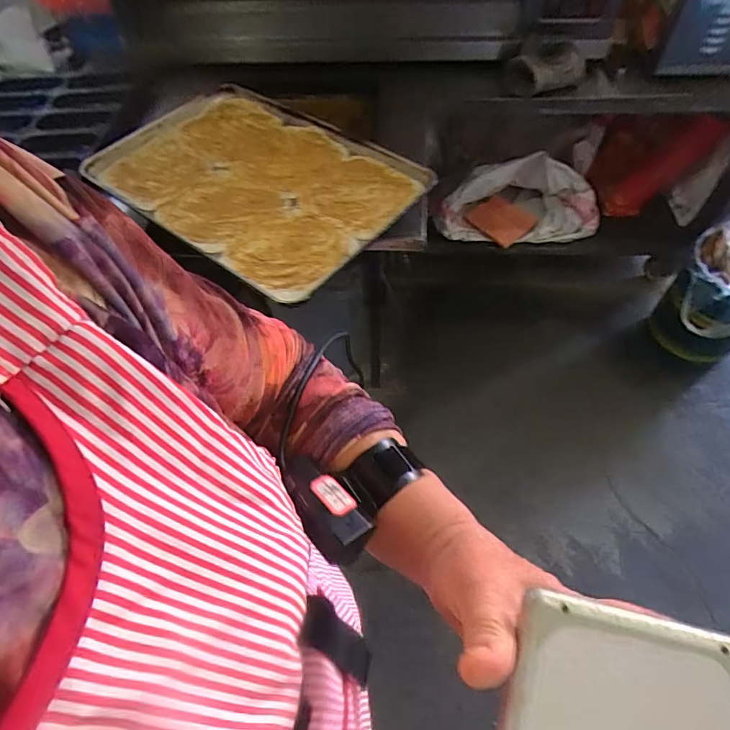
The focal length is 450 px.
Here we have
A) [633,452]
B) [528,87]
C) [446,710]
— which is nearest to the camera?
[446,710]

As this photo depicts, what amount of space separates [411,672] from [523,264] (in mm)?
1387

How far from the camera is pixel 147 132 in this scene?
93.8 centimetres

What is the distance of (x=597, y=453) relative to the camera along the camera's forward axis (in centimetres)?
139.3

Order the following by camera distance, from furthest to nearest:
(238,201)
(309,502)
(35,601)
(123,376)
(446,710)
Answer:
(446,710) → (238,201) → (309,502) → (123,376) → (35,601)

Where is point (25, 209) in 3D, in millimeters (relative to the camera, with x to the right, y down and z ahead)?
(-132, -60, 173)

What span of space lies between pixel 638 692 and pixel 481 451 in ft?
4.187

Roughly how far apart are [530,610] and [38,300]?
241 millimetres

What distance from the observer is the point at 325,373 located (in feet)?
1.107

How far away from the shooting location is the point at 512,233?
1630 millimetres

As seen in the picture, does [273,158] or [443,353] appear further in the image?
[443,353]

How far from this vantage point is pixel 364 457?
304mm

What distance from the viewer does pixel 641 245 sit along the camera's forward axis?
5.427 feet

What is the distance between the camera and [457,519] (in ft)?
0.901

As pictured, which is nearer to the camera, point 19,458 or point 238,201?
point 19,458

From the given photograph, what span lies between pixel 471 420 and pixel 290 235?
97.7cm

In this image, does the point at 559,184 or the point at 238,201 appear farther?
the point at 559,184

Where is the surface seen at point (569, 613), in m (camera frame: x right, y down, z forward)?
(0.092, 0.112, 0.201)

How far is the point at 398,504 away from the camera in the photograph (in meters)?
0.285

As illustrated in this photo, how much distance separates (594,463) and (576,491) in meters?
0.121

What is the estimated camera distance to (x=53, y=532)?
0.154 metres

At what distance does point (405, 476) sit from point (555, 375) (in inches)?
56.59

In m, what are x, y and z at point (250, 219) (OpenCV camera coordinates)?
(-0.204, -0.258, 0.791)
